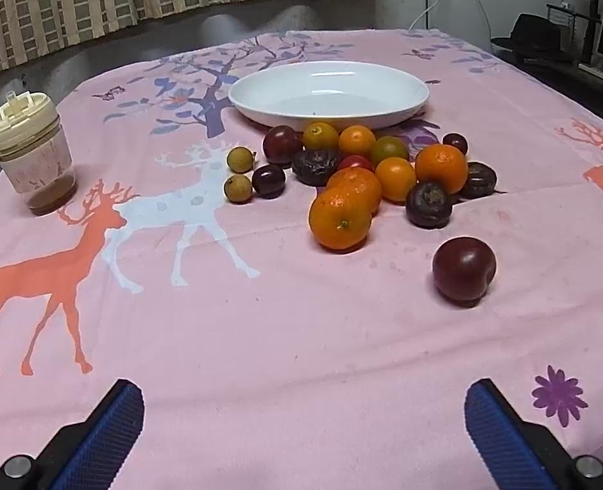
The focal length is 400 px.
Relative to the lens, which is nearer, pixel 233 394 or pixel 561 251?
pixel 233 394

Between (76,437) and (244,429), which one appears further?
(244,429)

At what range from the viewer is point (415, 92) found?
0.489 meters

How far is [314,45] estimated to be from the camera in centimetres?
78.4

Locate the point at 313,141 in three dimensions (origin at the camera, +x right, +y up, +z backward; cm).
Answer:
(1.1, 10.0, -37.3)

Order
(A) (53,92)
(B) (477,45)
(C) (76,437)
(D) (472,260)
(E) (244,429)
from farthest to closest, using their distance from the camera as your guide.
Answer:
(B) (477,45), (A) (53,92), (D) (472,260), (E) (244,429), (C) (76,437)

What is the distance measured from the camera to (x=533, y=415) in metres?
0.159

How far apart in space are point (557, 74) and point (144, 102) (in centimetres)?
128.0

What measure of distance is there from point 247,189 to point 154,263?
0.334 feet

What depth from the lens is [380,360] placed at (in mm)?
205

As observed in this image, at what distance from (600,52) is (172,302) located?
6.067 ft

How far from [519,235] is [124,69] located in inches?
33.60

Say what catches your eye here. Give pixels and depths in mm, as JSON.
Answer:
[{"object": "white plate", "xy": [328, 93], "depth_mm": 531}, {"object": "pink tablecloth", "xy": [245, 340], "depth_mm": 228}]

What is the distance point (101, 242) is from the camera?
12.35 inches

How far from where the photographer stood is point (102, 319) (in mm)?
248

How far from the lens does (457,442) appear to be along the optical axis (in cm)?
15.7

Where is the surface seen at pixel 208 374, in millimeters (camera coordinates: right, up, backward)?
(-53, -72, -210)

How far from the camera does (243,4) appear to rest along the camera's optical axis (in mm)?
1138
